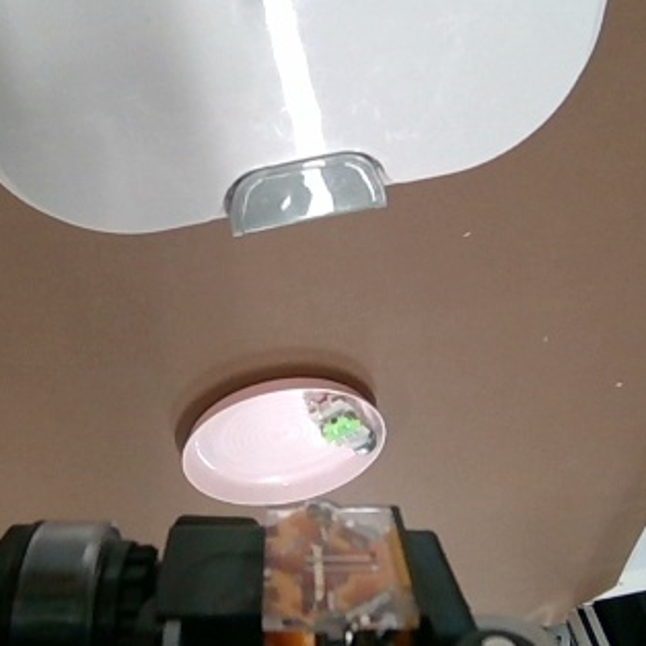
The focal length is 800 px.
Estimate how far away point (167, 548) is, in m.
0.130
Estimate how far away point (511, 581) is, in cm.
109.0
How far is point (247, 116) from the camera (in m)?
0.292
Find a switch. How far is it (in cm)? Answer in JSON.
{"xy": [324, 591], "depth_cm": 11.7}
